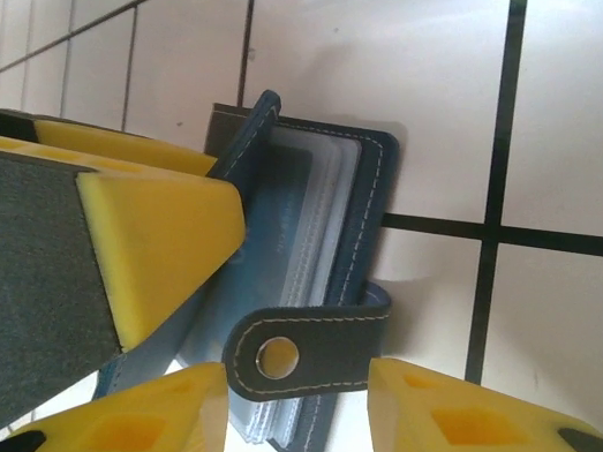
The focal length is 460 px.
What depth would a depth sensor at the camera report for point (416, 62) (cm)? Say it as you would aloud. twelve centimetres
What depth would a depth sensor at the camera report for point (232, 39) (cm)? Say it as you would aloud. eighteen centimetres
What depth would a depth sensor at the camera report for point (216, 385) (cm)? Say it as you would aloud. eight centimetres
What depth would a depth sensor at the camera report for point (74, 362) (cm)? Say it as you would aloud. eight centimetres
